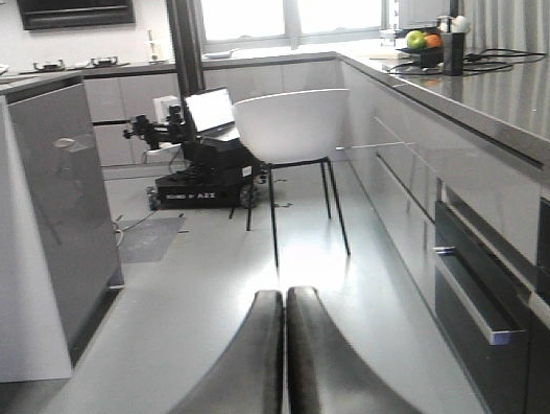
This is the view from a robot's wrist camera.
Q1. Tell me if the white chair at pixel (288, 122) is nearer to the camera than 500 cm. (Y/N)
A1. Y

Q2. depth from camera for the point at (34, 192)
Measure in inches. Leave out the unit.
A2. 62.6

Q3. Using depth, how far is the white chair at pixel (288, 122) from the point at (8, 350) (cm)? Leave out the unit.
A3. 138.3

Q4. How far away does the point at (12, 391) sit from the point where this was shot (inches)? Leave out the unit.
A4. 66.8

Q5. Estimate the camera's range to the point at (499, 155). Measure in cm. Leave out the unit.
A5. 103.5

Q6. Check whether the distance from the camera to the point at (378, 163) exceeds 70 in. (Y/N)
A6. Y

